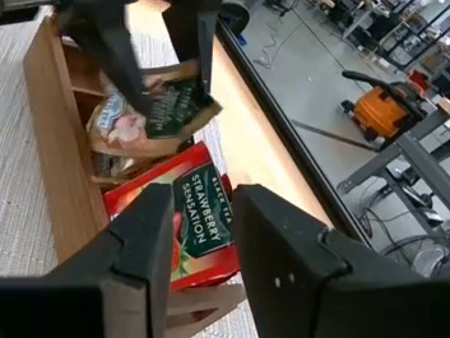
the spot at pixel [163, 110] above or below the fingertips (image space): above
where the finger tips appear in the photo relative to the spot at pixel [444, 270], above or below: above
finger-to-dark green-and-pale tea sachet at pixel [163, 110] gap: 0.13 m
